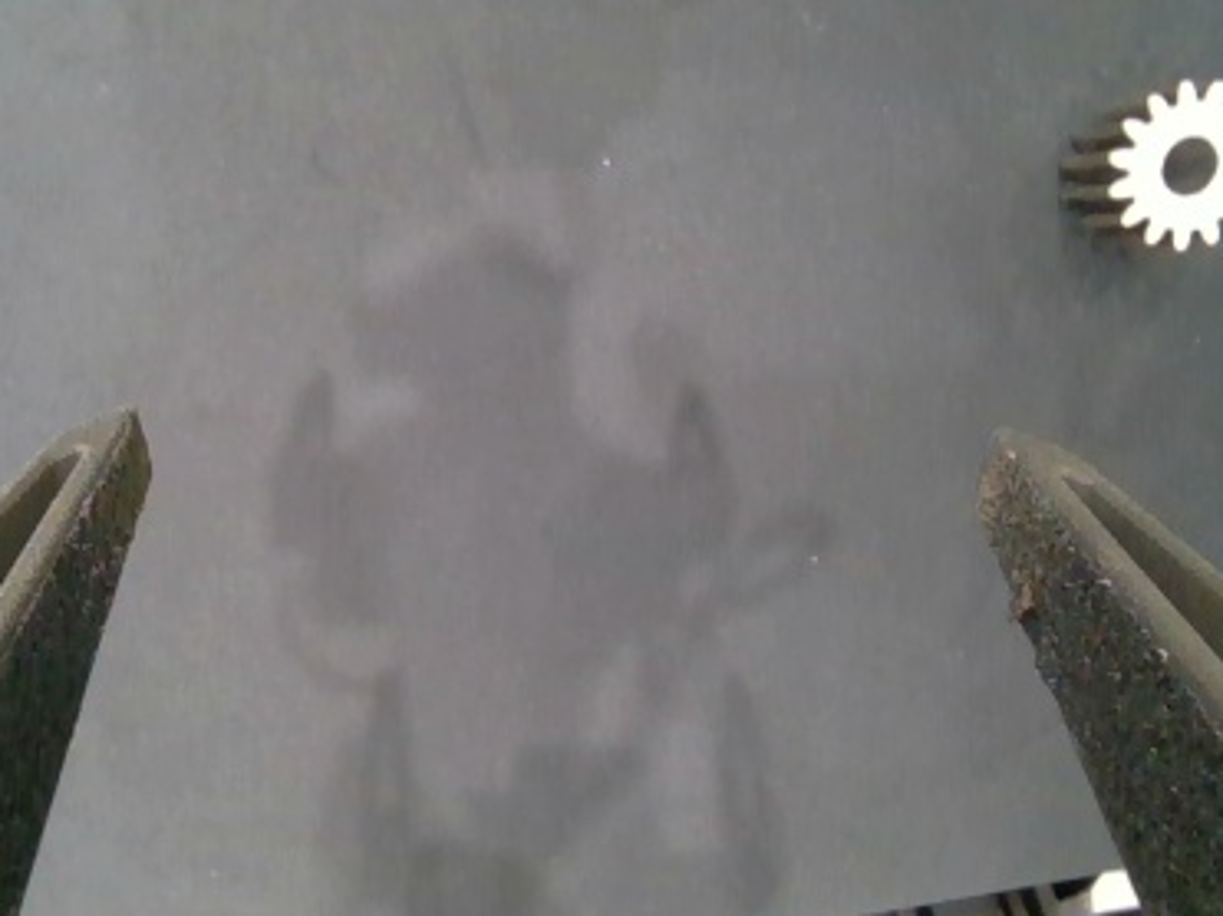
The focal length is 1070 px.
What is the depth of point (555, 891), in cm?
35.1
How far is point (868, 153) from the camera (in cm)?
29.8
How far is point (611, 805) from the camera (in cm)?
34.5
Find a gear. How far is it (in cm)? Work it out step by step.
Position in the image: (1158, 172)
Edges: (1135, 109), (1213, 243)
Span in pixels = sqrt((1213 - 1135)^2 + (243 - 109)^2) = 155 px
Physical span ≈ 4.1 cm
Depth = focal length * physical span / span in pixels = 1070 * 4.1 / 155 = 28.3 cm
